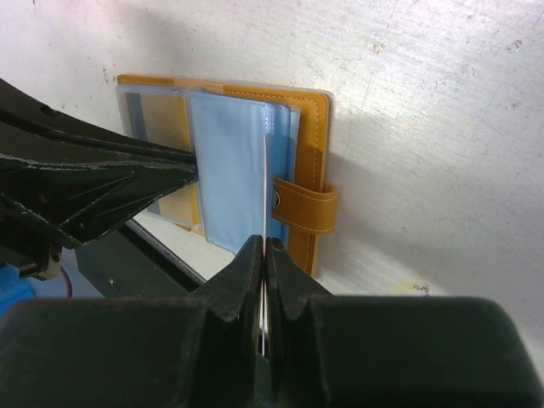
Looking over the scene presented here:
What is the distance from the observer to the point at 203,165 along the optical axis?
19.1 cm

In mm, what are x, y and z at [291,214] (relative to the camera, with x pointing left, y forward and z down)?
(-11, 164, 6)

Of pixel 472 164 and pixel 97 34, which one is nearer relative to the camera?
pixel 472 164

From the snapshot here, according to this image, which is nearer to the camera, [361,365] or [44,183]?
[361,365]

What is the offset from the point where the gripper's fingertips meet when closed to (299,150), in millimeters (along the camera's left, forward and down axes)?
(-17, 9, -43)

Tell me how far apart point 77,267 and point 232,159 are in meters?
0.377

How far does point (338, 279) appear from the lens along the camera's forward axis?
0.179m

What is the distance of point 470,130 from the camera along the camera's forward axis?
0.385 feet

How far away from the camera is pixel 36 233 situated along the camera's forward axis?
0.183 metres

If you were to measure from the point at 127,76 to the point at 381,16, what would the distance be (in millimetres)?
171

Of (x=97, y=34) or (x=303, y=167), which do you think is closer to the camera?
(x=303, y=167)

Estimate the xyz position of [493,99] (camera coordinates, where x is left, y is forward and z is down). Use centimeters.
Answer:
(-7.4, 11.0, -3.5)

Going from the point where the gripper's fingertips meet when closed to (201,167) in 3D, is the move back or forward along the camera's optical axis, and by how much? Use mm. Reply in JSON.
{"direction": "forward", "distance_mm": 44}

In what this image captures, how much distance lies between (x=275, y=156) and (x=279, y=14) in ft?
0.204

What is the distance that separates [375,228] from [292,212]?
39 mm

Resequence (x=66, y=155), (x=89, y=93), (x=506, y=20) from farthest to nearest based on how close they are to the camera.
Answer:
1. (x=89, y=93)
2. (x=66, y=155)
3. (x=506, y=20)

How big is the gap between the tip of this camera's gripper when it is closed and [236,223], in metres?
0.046

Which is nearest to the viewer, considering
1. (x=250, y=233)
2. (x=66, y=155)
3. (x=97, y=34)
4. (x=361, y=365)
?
(x=361, y=365)

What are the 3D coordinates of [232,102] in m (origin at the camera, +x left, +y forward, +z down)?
(0.018, 0.162, -0.049)

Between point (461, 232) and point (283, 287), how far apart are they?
0.282 feet

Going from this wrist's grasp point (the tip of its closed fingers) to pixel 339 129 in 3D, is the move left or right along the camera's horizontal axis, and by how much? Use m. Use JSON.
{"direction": "right", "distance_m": 0.033}

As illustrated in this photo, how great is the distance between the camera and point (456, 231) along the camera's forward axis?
0.133 metres

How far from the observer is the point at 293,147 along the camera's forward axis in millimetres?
158

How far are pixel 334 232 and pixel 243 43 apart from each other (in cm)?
10.3

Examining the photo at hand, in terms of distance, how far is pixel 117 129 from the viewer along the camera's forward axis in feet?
0.849

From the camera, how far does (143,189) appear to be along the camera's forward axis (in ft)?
0.636

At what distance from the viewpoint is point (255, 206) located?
6.95 inches
